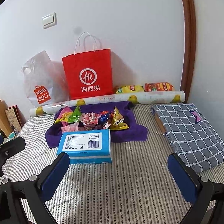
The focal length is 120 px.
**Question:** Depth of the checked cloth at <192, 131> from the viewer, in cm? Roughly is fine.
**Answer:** 35 cm

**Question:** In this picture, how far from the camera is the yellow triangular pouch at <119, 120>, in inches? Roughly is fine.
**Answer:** 16 in

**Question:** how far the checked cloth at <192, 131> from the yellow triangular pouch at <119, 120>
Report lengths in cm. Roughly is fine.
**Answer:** 28 cm

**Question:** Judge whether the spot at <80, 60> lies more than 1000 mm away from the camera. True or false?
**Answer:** False

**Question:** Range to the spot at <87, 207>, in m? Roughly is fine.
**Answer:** 0.21 m

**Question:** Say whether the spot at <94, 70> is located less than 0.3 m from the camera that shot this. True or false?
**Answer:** False

